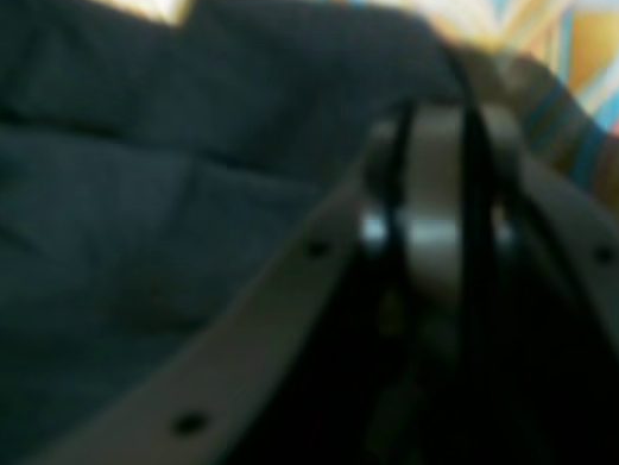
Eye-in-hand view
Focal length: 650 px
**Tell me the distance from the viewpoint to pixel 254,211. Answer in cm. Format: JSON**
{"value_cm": 16.5}

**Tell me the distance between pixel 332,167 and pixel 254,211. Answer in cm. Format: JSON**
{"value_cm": 2.4}

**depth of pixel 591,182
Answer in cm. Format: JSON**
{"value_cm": 12.9}

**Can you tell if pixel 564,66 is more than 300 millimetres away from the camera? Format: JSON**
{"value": false}

